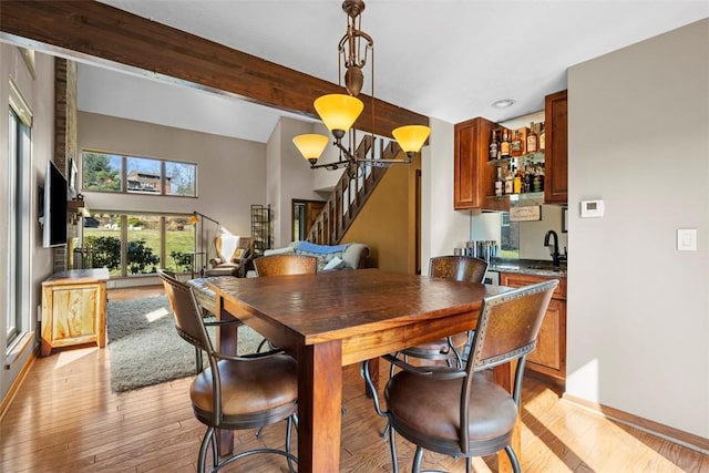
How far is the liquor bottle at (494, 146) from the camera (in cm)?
335.0
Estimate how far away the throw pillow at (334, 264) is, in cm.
532.4
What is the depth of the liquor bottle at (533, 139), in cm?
305.3
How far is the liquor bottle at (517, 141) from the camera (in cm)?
320.3
